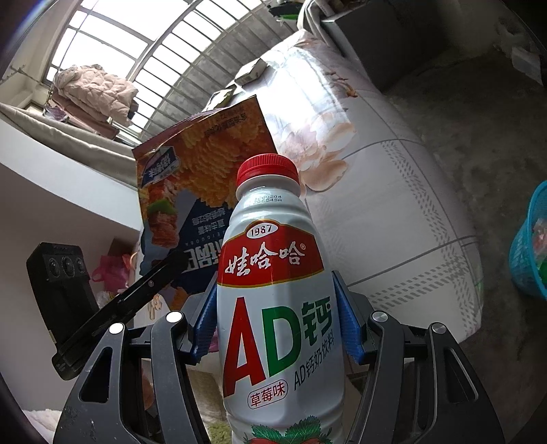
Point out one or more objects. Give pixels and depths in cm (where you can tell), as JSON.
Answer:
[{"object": "blue basket", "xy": [530, 246]}, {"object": "white milk-drink bottle", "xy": [277, 301], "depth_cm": 7.8}, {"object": "chip bag", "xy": [205, 184], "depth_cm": 16.6}]

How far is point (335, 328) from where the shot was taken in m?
0.086

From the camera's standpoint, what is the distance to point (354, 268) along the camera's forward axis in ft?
0.448

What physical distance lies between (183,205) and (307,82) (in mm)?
237

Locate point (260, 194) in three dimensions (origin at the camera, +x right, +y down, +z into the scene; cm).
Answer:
(-1.0, -1.6, 11.0)

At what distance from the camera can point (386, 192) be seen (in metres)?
0.140

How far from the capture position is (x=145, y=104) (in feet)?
5.288

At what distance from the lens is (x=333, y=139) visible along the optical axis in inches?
7.33

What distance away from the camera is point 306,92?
241 mm

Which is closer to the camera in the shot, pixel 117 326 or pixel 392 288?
pixel 117 326

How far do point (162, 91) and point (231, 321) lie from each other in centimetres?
236.9

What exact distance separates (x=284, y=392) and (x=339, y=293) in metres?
0.054

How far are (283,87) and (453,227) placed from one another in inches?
12.00

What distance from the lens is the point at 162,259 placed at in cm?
15.8

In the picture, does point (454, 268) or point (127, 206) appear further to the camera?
point (127, 206)

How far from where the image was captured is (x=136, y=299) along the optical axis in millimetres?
119

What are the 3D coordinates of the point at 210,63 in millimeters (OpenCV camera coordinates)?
(-665, -1568, 1509)
